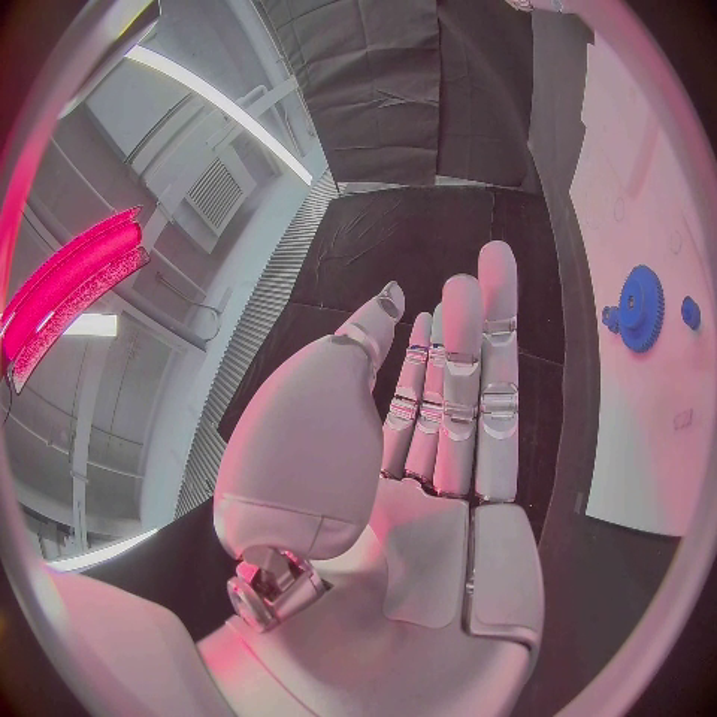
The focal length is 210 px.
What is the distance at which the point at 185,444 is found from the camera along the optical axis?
3.769 ft

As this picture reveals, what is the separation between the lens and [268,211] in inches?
62.67

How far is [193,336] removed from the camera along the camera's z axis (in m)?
1.310

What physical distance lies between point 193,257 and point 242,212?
24.22 inches

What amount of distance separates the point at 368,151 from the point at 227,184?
146.0 cm

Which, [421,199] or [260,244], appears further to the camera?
[260,244]

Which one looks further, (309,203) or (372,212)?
(309,203)

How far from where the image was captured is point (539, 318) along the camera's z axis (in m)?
0.587

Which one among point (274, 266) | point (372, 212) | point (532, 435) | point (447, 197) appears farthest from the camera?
point (274, 266)

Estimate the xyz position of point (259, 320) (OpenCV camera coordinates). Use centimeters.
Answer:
(-68.2, -20.4, 123.9)

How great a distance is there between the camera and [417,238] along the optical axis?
869 mm

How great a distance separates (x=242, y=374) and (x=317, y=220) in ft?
3.267

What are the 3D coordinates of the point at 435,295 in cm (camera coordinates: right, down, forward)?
(29.3, -20.5, 76.8)

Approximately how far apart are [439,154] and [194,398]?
2.045m

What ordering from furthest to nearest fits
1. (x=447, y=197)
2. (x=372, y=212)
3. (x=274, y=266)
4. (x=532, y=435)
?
(x=274, y=266), (x=372, y=212), (x=447, y=197), (x=532, y=435)

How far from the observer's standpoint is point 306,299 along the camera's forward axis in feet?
3.504

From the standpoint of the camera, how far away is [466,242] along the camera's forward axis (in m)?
0.762

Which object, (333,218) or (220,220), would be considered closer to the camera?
(333,218)

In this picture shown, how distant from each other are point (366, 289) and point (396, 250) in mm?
209

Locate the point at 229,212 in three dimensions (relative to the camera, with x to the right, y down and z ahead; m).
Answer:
(-1.267, -1.116, 1.504)

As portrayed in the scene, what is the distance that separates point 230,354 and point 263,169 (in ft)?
5.784

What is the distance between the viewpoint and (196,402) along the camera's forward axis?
1230 millimetres

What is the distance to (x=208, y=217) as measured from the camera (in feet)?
4.410
